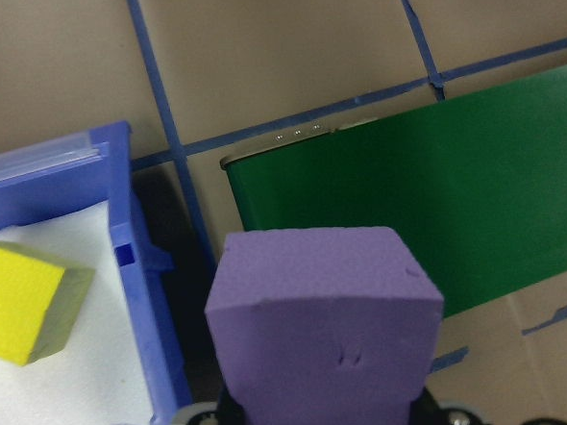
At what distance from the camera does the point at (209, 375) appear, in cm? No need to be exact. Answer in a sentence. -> The point at (209, 375) appears at a camera distance of 35cm.
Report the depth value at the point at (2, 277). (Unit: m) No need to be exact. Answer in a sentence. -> The point at (2, 277) is at a depth of 0.26m.
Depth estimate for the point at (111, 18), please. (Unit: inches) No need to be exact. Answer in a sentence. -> Along the camera's viewing axis, the point at (111, 18) is 15in out.
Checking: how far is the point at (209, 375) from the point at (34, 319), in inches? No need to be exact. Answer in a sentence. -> A string stretched from the point at (209, 375) to the point at (34, 319) would measure 6in.
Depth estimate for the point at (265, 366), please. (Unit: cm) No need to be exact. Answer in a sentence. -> Along the camera's viewing axis, the point at (265, 366) is 11cm out.
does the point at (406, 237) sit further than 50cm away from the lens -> No
